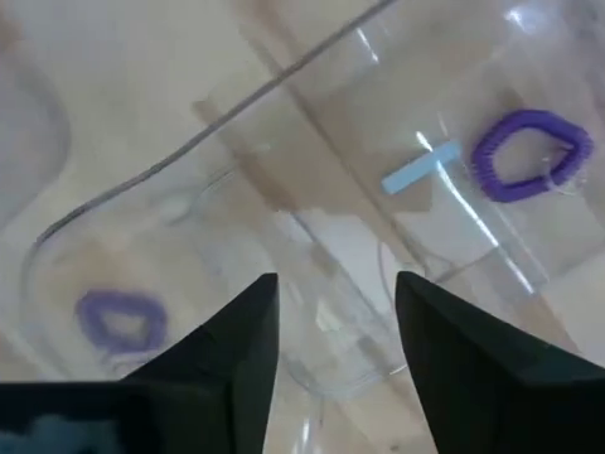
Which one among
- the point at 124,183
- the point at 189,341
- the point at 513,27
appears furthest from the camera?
the point at 124,183

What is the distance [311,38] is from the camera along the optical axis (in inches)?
7.84

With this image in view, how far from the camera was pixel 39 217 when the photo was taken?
229 mm

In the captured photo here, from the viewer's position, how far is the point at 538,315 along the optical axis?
0.225 metres

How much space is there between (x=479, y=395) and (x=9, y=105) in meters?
0.253

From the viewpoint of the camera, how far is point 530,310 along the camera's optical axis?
0.225 m

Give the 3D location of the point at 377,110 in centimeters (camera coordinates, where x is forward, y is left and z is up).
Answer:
(20.5, -3.8, 5.8)

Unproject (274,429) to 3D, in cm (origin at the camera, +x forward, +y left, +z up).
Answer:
(25.2, 1.8, -12.5)

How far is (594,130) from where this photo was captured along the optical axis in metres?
0.201

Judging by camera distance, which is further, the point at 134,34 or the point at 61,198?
the point at 61,198

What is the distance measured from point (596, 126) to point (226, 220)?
0.640 ft

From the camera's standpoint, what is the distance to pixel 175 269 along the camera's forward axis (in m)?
0.231

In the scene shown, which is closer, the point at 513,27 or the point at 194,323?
the point at 513,27

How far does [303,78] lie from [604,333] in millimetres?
217

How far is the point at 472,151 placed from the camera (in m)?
0.207

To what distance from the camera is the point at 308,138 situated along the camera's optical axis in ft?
0.690

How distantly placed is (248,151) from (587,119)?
171 millimetres

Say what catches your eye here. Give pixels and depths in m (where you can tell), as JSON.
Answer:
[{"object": "clear plastic tray", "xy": [322, 164]}, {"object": "purple coiled plastic spring keychain", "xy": [531, 154], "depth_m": 0.205}]
